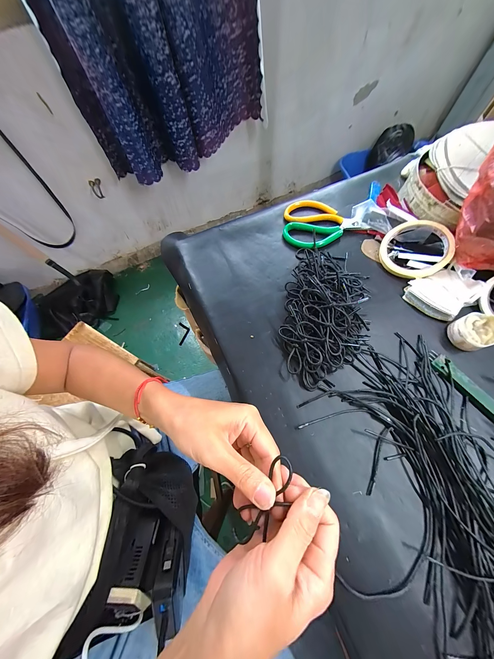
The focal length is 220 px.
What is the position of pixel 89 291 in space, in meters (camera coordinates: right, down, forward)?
(-0.813, -0.196, 1.119)

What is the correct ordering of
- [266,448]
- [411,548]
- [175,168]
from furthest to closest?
[175,168] > [411,548] > [266,448]

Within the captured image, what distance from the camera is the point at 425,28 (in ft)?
3.09

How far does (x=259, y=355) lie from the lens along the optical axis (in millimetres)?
301

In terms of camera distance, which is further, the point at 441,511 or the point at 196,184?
the point at 196,184

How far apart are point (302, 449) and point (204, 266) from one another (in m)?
0.30

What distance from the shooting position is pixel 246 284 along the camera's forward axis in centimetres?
34.8

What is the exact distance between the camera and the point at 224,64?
2.497 ft

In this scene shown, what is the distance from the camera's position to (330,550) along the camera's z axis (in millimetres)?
149

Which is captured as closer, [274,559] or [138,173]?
[274,559]

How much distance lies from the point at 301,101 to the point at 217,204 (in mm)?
598

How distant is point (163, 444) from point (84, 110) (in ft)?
3.67

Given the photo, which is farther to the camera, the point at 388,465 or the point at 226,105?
the point at 226,105

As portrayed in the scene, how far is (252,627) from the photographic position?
121mm

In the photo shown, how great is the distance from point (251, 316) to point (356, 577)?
302 mm

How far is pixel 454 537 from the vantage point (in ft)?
0.74

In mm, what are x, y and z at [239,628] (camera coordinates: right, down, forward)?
(-4, 168, 121)

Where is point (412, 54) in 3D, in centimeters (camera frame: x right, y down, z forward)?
(76.7, -127.4, 100.4)

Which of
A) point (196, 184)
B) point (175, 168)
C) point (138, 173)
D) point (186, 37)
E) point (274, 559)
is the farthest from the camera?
point (196, 184)

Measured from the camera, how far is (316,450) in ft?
0.84

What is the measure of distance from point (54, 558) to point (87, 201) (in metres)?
1.27

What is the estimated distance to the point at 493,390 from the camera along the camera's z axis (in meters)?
0.28

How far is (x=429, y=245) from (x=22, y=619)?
597 millimetres
